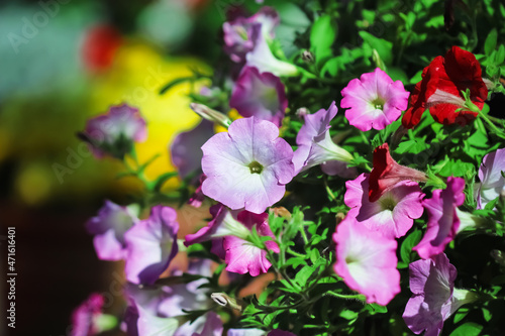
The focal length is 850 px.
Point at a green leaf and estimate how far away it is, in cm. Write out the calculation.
Pixel: (322, 37)
Opposite edges: (318, 64), (326, 15)
Size in pixels = sqrt((326 - 318)^2 + (64 - 15)^2) = 50 px
Actual size: about 3.7 cm
Depth = focal length * actual size / size in pixels = 850 * 3.7 / 50 = 62.9 cm
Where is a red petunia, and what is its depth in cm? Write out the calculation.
Pixel: (447, 90)
Opposite edges: (406, 127), (477, 61)
Size in pixels = sqrt((477 - 406)^2 + (127 - 61)^2) = 97 px
Actual size: about 5.9 cm
Depth = focal length * actual size / size in pixels = 850 * 5.9 / 97 = 51.7 cm
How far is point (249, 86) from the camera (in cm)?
62.0
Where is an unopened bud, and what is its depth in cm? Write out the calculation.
Pixel: (211, 114)
Opposite edges: (190, 104), (230, 123)
Size in pixels = sqrt((230 - 190)^2 + (123 - 104)^2) = 44 px
Actual size: about 3.1 cm
Depth = focal length * actual size / size in pixels = 850 * 3.1 / 44 = 59.9 cm
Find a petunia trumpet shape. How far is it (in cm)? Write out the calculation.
Pixel: (247, 165)
Opposite edges: (218, 201), (277, 127)
Size in pixels = sqrt((277 - 218)^2 + (201 - 127)^2) = 95 px
Actual size: about 5.7 cm
Depth = focal length * actual size / size in pixels = 850 * 5.7 / 95 = 51.0 cm
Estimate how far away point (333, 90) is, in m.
0.623
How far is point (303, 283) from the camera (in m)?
0.506
